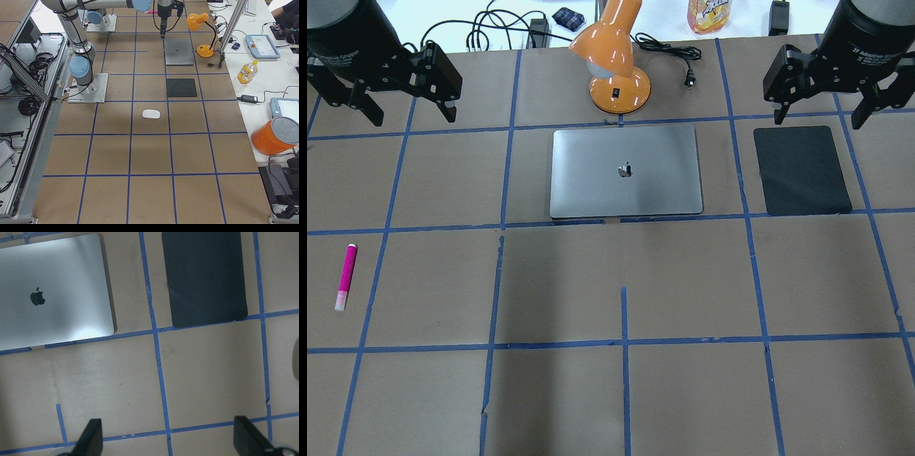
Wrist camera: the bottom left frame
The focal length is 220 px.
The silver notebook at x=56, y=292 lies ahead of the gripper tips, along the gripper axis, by 31.8 cm.
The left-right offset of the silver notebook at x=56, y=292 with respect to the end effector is 21.5 cm to the left.
